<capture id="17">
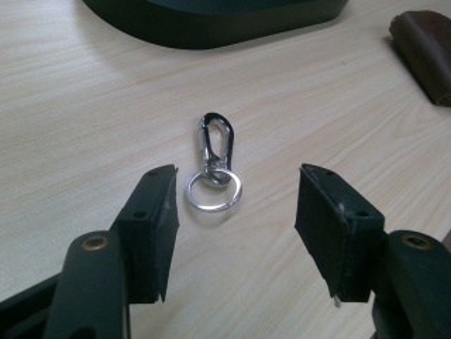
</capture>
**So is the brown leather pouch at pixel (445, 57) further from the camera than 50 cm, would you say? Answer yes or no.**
No

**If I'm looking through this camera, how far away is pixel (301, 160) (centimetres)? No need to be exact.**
About 20 cm.

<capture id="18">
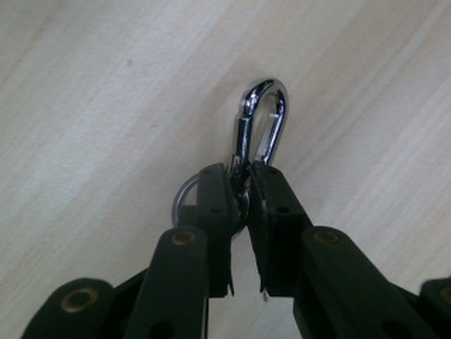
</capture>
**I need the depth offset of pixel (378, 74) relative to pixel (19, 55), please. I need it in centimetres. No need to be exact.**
Roughly 2 cm farther from the camera.

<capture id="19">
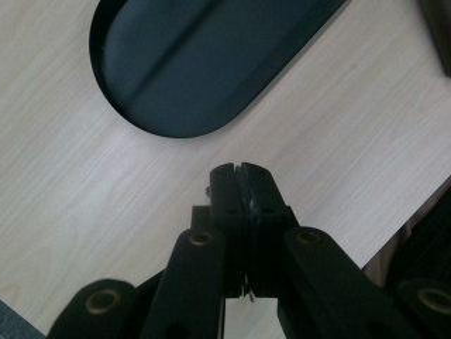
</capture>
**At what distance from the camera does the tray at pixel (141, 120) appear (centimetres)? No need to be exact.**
Looks like 29 cm.

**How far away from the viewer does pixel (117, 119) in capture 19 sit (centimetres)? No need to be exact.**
Estimated at 28 cm.

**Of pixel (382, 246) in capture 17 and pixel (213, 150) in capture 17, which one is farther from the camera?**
Pixel (213, 150) in capture 17 is deeper.

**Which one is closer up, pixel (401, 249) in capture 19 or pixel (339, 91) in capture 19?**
Pixel (339, 91) in capture 19 is in front.

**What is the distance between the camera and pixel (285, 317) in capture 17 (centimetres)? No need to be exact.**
Its depth is about 15 cm.

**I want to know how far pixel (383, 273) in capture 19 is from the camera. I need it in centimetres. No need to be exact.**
It's about 40 cm away.

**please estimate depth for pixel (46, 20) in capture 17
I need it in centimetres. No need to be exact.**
About 19 cm.

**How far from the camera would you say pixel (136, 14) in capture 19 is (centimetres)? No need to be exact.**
The depth is 28 cm.

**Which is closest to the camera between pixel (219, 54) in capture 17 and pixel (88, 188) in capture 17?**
Should be pixel (88, 188) in capture 17.

